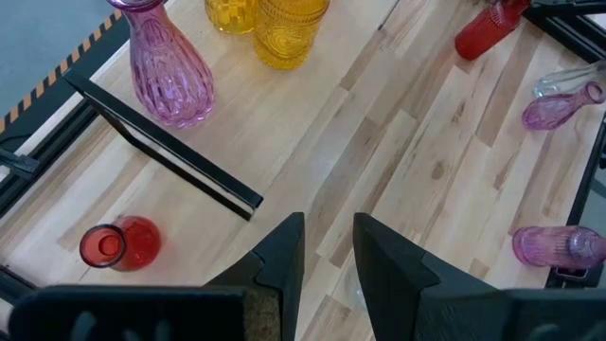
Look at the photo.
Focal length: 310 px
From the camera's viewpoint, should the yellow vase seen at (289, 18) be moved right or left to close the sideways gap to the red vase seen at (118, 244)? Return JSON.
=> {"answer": "left"}
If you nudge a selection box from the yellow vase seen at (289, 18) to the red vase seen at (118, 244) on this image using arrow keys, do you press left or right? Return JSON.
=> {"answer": "left"}
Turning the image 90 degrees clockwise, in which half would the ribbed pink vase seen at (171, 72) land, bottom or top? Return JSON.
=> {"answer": "top"}
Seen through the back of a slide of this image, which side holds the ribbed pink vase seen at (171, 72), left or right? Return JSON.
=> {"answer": "right"}
